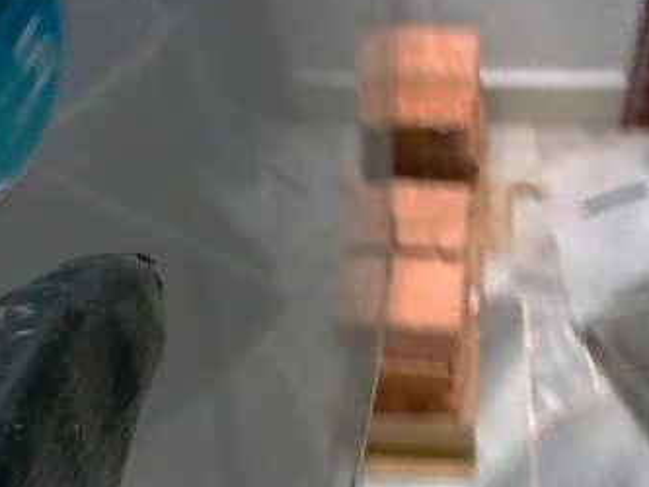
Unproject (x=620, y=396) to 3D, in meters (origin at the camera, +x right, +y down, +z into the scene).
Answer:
(0.317, 0.164, 0.822)

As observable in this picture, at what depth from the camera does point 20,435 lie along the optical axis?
0.06m

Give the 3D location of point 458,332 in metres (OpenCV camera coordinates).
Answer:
(0.123, 0.081, 0.709)

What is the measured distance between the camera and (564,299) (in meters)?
0.91

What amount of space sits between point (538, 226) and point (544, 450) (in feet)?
0.99

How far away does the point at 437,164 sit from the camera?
93.0 centimetres

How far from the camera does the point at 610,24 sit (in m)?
0.98

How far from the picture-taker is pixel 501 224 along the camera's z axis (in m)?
1.00

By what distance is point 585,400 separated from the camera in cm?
82.7

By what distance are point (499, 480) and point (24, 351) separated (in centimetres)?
78.5

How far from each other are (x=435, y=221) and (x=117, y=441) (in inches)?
27.54

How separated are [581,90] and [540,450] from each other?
506 mm

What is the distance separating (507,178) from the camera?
3.435 feet

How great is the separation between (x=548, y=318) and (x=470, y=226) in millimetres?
200

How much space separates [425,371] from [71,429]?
2.329 ft

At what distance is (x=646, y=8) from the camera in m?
0.95

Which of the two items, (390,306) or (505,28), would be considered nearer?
(390,306)

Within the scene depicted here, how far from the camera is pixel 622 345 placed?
0.86 meters

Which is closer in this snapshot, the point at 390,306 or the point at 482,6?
the point at 390,306

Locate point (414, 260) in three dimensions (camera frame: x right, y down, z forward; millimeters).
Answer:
(86, 16, 750)
